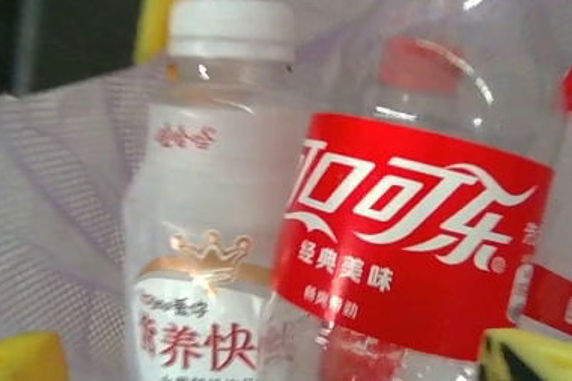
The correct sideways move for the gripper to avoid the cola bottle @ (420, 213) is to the left.
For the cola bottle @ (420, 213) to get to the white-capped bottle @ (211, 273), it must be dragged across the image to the left.
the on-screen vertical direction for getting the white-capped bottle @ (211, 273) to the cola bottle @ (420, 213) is up
